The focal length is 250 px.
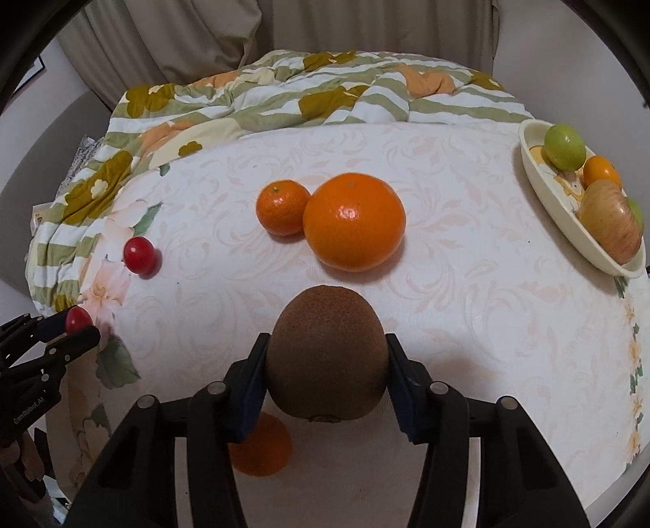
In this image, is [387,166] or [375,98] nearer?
[387,166]

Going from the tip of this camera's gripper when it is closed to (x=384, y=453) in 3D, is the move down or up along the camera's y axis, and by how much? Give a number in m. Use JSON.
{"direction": "down", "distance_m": 0.056}

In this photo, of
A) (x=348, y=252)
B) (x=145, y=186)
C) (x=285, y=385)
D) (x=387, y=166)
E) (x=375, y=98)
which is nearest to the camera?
(x=285, y=385)

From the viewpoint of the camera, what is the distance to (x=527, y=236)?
143 millimetres

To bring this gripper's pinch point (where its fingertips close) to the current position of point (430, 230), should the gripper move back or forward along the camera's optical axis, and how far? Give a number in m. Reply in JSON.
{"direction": "forward", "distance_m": 0.025}

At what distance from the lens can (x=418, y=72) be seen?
0.554 meters

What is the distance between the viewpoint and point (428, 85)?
54.0 centimetres

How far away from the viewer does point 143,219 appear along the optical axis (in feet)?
0.661

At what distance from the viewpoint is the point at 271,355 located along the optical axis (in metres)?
0.093

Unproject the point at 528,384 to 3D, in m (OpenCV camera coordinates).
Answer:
(0.123, 0.065, 0.104)

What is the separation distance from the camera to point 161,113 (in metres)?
0.590

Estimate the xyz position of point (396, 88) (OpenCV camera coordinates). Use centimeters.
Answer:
(18.4, -49.4, 49.2)

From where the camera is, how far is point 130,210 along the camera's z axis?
21.3 cm

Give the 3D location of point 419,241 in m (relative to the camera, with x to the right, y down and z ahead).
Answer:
(0.060, -0.023, 0.152)

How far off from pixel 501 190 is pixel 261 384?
221 millimetres

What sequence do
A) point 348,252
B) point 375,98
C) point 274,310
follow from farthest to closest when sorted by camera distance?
point 375,98 > point 274,310 > point 348,252

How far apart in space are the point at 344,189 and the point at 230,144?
0.604 feet

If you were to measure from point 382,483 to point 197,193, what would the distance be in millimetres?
263

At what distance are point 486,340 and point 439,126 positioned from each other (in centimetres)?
21.2

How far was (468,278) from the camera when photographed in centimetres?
13.7

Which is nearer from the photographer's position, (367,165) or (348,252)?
(348,252)

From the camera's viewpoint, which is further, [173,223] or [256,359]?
[173,223]

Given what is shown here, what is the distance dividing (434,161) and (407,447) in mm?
210

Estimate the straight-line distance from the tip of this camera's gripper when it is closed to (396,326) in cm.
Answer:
3.9

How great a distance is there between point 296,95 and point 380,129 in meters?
0.507

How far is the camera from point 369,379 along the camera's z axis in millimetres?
86

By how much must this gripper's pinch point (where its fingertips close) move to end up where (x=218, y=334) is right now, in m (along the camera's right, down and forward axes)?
(-0.068, -0.001, 0.014)
